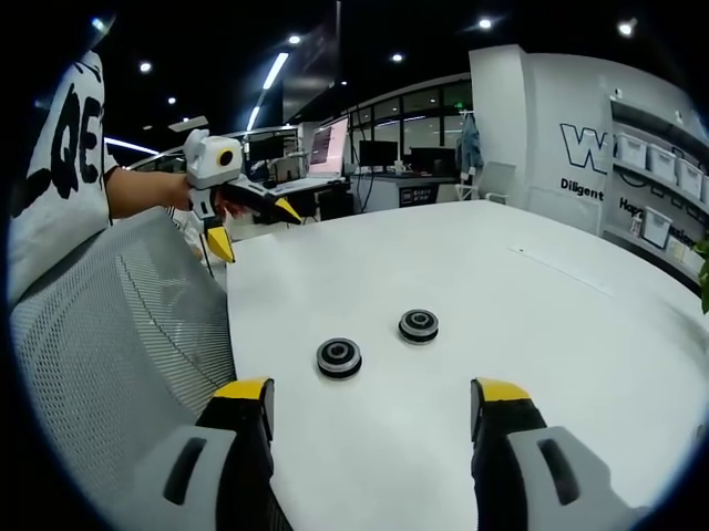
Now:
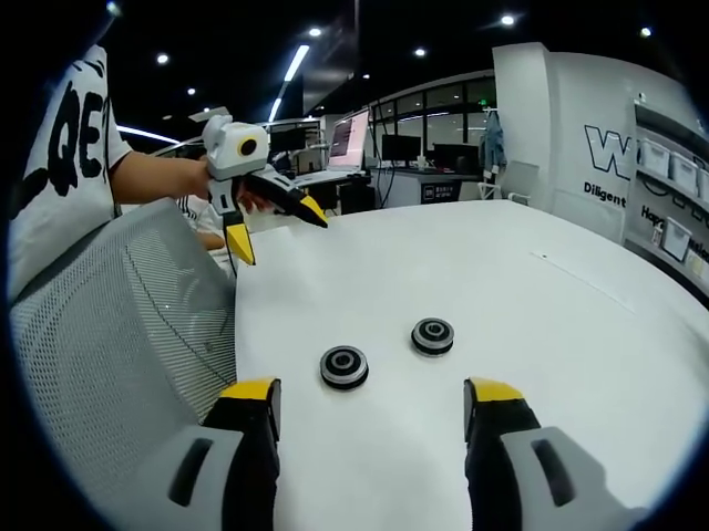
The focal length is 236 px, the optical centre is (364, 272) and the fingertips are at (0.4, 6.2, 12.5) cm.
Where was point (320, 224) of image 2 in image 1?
[295, 221]
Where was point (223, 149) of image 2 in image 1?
[203, 161]
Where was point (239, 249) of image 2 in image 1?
[220, 249]
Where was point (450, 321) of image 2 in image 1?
[434, 311]
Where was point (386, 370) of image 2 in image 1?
[377, 358]
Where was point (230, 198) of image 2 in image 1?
[210, 205]
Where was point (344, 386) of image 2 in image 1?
[340, 374]
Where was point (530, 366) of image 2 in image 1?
[514, 351]
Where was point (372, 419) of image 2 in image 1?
[369, 404]
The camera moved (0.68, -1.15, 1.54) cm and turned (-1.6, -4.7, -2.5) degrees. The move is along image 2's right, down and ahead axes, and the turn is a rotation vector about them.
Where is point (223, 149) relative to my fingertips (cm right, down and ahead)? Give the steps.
Same point in image 1: (203, 161)
Lens distortion: too large to triangulate
Depth by eye ≈ 20.3 cm
Right of the camera ≈ -15.9 cm
Down from the camera ≈ -13.8 cm
Offset = (right, down, depth) - fingertips = (-15.9, -13.8, 20.3) - (0.4, 6.2, 12.5) = (-16.3, -20.0, 7.8) cm
Would closing now pinch that exact spot? no
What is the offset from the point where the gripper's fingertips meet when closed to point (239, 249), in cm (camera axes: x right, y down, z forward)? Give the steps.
Same point in image 1: (220, 249)
Lens distortion: too large to triangulate
Depth by eye ≈ 21.7 cm
Right of the camera ≈ -12.8 cm
Down from the camera ≈ -2.3 cm
Offset = (right, down, depth) - fingertips = (-12.8, -2.3, 21.7) - (0.4, 6.2, 12.5) = (-13.2, -8.5, 9.2) cm
Would closing now pinch that exact spot? no
